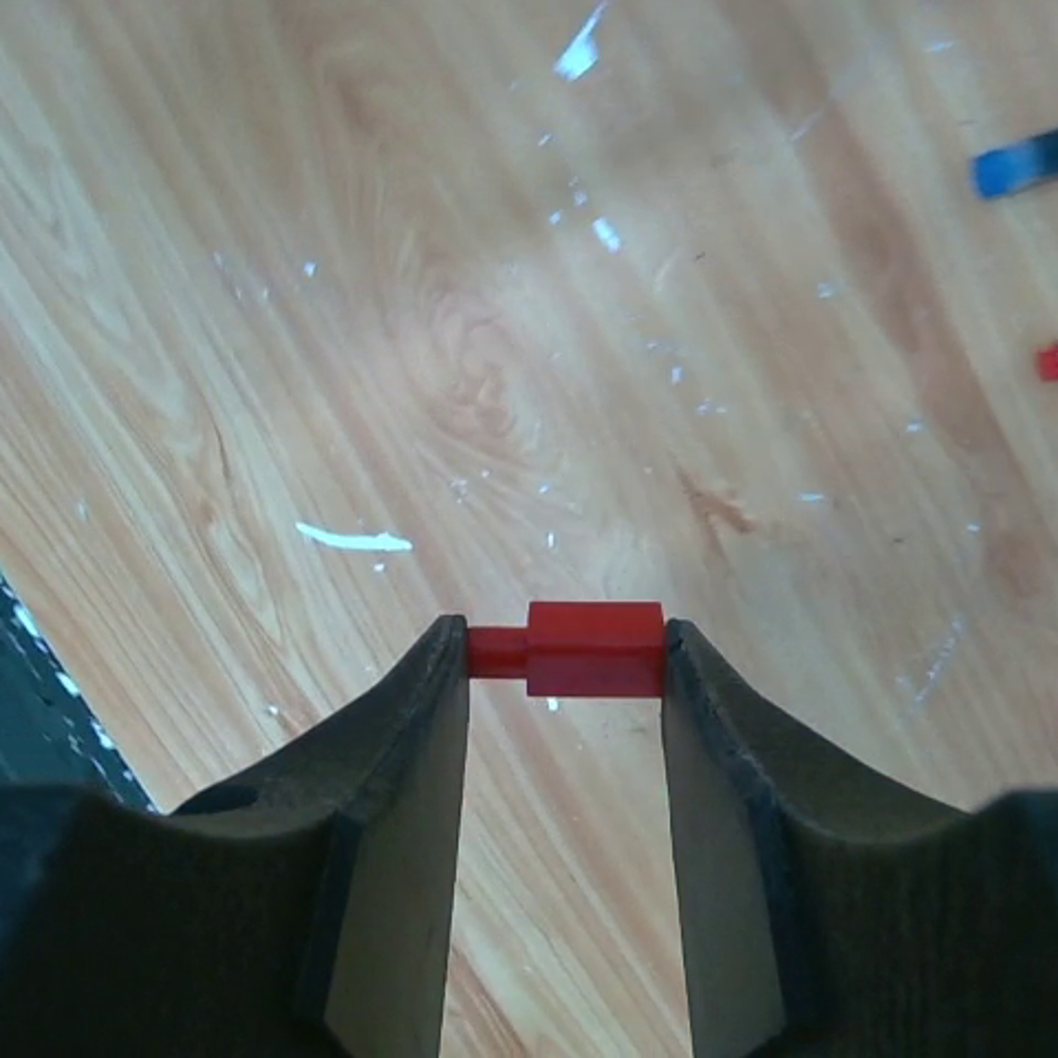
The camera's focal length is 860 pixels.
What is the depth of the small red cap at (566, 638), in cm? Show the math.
Physical size ≈ 1.6 cm
Edge pixels: (566, 602), (566, 697)
Size in the image = 697 - 602 = 95 px
Distance = focal length * physical size / size in the image = 860 * 1.6 / 95 = 14.5 cm
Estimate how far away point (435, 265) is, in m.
0.218
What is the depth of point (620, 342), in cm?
21.5
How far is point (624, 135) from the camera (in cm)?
20.3
